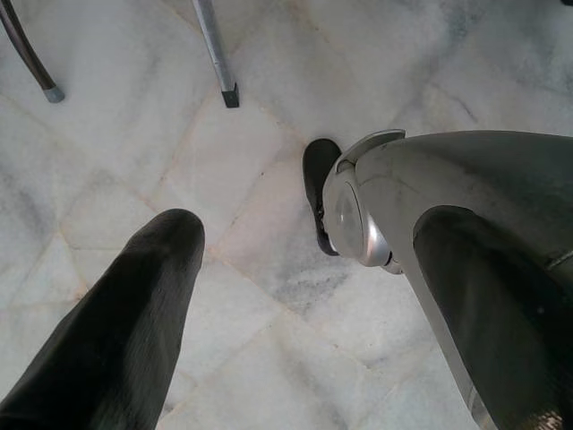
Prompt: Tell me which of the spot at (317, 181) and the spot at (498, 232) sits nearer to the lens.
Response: The spot at (498, 232).

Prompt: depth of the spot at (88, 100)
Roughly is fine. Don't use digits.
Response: Twenty-four inches.

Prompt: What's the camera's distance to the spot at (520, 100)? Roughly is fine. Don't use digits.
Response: Twenty-three inches.

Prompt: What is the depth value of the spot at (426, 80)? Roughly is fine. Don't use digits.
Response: Twenty-three inches.

